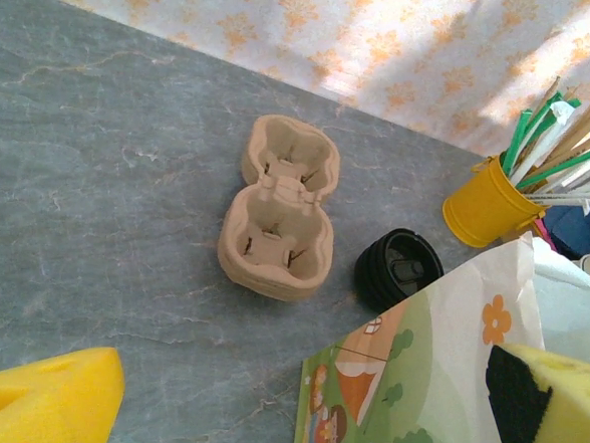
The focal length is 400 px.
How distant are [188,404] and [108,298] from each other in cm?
11.4

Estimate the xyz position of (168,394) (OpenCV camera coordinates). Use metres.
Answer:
(-0.105, 0.143, 0.327)

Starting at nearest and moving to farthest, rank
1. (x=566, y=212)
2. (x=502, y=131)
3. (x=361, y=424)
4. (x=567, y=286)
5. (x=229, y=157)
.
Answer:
(x=567, y=286) < (x=361, y=424) < (x=229, y=157) < (x=566, y=212) < (x=502, y=131)

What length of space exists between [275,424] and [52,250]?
25.1cm

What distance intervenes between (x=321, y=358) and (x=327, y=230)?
0.121 m

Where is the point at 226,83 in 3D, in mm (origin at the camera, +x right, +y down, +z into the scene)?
(-97, -195, 559)

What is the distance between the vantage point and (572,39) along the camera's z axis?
0.587 m

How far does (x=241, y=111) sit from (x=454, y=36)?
338 millimetres

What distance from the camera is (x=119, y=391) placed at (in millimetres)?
96

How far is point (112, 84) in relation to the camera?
47.4 cm

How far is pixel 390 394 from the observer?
0.236 metres

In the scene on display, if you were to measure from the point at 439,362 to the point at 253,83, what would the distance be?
0.484 meters

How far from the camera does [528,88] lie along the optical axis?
659 mm

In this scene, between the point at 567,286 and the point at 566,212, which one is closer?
the point at 567,286

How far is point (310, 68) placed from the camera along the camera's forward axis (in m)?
0.628

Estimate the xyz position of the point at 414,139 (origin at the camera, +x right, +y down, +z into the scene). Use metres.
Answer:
(0.207, -0.142, 0.679)

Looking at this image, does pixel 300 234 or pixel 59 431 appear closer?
pixel 59 431

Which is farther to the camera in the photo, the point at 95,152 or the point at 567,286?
the point at 95,152

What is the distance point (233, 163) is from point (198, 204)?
0.261 feet

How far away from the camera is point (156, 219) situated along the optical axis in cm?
40.5

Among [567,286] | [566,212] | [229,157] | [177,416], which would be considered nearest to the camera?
[567,286]

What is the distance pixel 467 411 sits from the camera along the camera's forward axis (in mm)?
187

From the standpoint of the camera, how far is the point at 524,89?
0.661 metres
